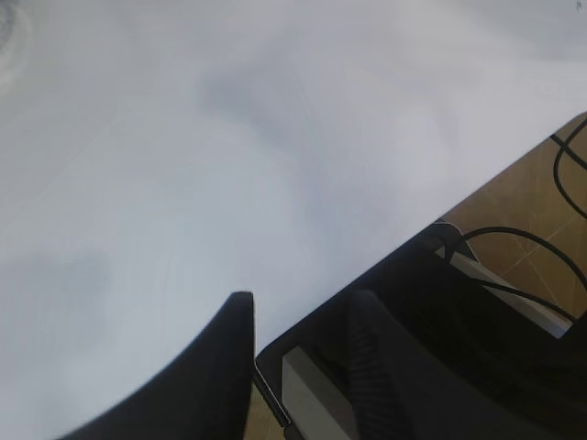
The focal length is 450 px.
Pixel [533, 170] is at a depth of 47 in.
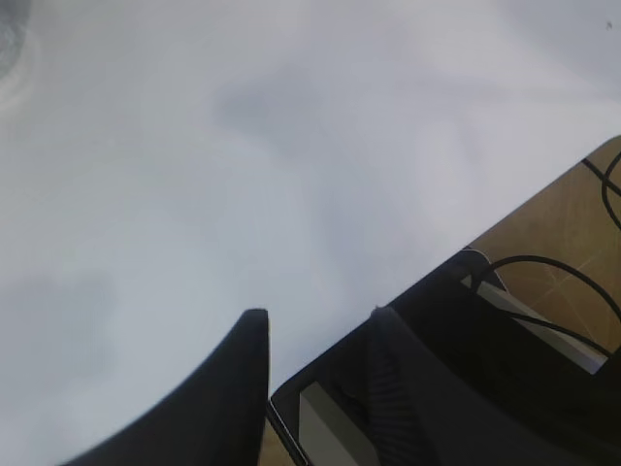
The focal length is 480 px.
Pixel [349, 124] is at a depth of 13 in.
